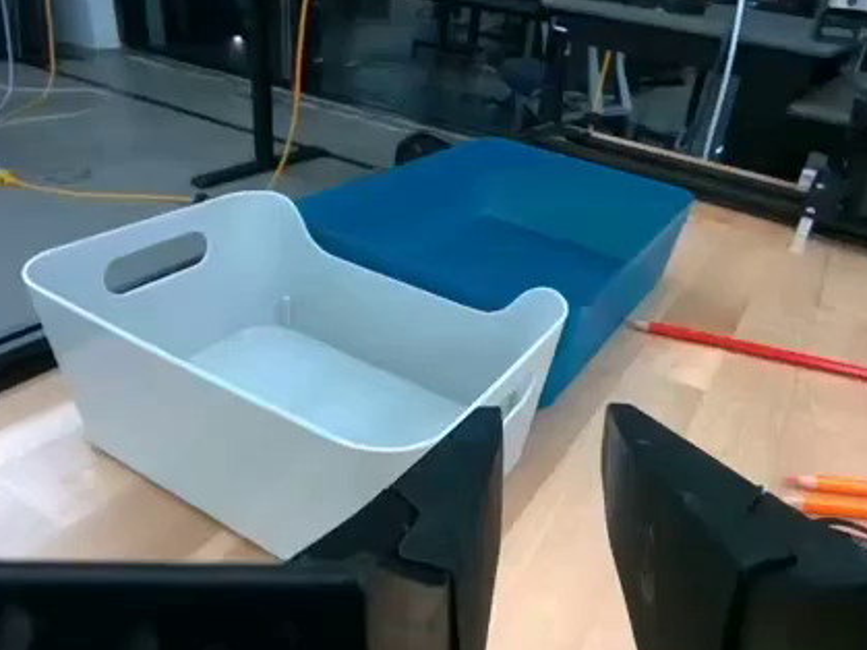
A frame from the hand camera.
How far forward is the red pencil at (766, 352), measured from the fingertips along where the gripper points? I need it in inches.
12.2
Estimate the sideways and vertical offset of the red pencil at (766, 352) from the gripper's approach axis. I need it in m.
0.167 right, then 0.114 down
